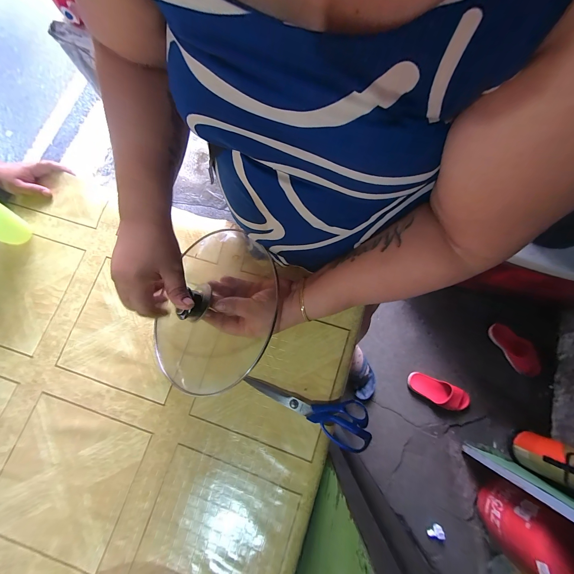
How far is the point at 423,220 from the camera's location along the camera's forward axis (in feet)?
0.929

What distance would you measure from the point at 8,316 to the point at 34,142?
205.1cm

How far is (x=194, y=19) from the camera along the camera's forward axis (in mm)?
177

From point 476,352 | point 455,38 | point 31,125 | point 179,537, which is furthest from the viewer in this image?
point 31,125

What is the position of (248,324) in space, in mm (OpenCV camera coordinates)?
(-54, 52, 358)

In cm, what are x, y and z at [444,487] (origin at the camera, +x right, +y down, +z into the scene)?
(55.6, 70.9, 91.0)

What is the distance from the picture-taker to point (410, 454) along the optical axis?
0.986m

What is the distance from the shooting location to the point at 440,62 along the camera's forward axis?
5.02 inches

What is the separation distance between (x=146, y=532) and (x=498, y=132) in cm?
63.8

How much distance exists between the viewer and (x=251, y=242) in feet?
1.378

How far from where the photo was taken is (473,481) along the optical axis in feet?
3.058

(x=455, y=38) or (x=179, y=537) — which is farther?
(x=179, y=537)

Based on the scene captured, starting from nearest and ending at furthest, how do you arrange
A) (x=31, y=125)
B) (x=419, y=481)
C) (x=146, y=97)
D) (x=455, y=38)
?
(x=455, y=38) < (x=146, y=97) < (x=419, y=481) < (x=31, y=125)

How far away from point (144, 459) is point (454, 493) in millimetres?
1051

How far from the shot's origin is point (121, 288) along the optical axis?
0.313 m

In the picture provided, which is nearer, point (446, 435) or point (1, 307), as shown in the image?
point (1, 307)

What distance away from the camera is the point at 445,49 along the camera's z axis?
0.122 metres

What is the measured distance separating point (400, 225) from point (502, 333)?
1.119 metres

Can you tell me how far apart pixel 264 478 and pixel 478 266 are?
406 millimetres

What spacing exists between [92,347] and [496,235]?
1.988 ft

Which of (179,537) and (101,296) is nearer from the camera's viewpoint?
(179,537)

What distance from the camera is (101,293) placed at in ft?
1.561

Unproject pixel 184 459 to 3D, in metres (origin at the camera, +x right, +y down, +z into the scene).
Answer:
(-0.165, 0.279, 0.416)
